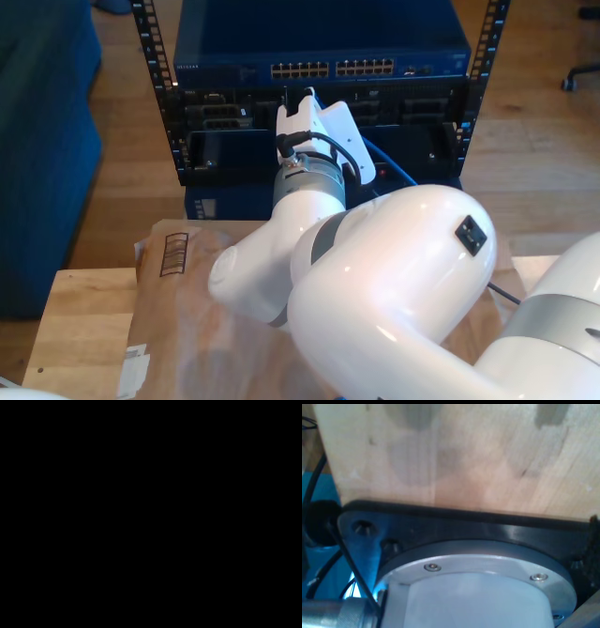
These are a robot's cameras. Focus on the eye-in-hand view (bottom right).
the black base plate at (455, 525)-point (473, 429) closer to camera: point (473, 429)
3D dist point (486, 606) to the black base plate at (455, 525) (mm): 42
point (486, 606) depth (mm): 136
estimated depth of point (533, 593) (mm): 150
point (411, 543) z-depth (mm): 144
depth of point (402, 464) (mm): 113
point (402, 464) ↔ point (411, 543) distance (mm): 46
